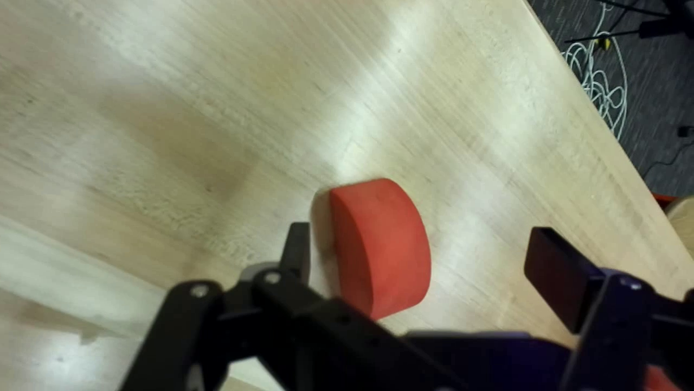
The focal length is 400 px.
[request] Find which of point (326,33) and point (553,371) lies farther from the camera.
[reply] Point (326,33)
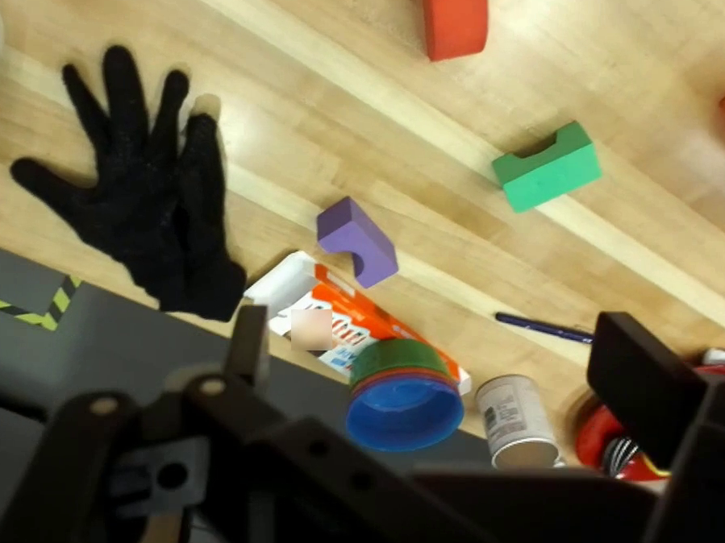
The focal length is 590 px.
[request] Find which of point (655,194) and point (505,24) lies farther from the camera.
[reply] Point (655,194)
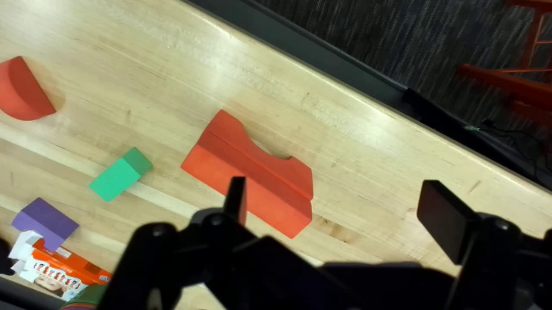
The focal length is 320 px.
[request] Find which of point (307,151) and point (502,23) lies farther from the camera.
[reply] Point (502,23)
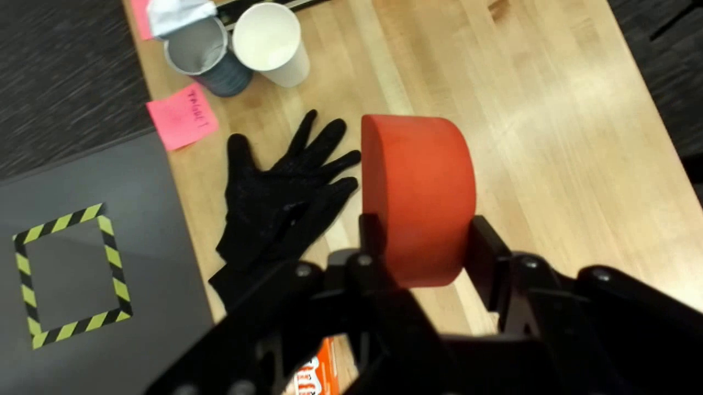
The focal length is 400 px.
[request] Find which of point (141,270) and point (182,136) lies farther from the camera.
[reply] Point (141,270)
